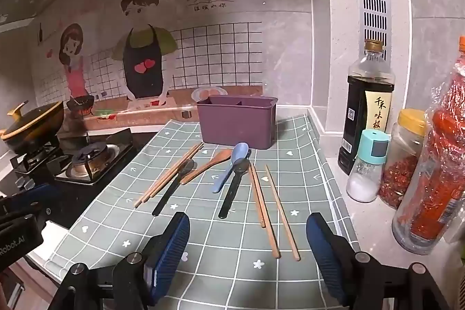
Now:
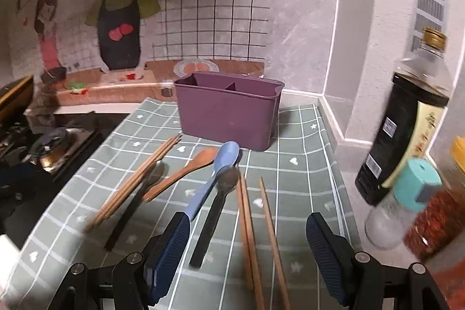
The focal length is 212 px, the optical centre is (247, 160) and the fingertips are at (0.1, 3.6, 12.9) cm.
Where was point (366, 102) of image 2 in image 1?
[336, 101]
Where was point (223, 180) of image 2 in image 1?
[238, 167]
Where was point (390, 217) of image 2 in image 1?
[363, 176]
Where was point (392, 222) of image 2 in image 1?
[365, 180]
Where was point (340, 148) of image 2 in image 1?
[322, 138]
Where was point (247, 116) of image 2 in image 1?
[253, 124]
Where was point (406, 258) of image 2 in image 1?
[384, 209]
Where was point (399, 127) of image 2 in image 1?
[356, 112]
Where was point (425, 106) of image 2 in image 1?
[372, 93]
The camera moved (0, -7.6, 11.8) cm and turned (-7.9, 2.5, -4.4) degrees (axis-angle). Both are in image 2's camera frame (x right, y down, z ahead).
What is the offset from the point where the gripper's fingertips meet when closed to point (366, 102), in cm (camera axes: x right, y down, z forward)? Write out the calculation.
Same point in image 1: (336, 101)
Lens distortion: too large to triangulate
Estimated depth ≈ 28.0 cm
Right of the camera ≈ 18.2 cm
Down from the camera ≈ -8.8 cm
From the fingertips = (right, down, depth) - fingertips = (18.2, -8.8, 28.0) - (0.1, 3.6, 12.9) = (18.1, -12.4, 15.1) cm
Would closing now pinch that exact spot? no
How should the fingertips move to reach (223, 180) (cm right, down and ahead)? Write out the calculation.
Same point in image 1: (238, 167)
Lens distortion: small
With the camera's turn undone = (238, 167) rotated by (7.9, -2.5, 4.4) degrees = (229, 137)
Parallax in y = 137 - 180 = -43 px
Pixels from centre = 137 - 160 = -23 px
Depth = (focal length · move down - pixels from centre · move ahead) / parallax = (212 · (-7.6) - (-23) · 11.8) / (-43) = (-1611.2 - (-271.4)) / (-43) = -1339.8 / (-43) = 31.2 cm
Right of the camera ≈ -3.6 cm
Down from the camera ≈ 3.1 cm
From the fingertips = (right, down, depth) - fingertips = (-3.6, 3.1, 31.2) - (0.1, 3.6, 12.9) = (-3.7, -0.5, 18.3) cm
Would closing now pinch that exact spot? no
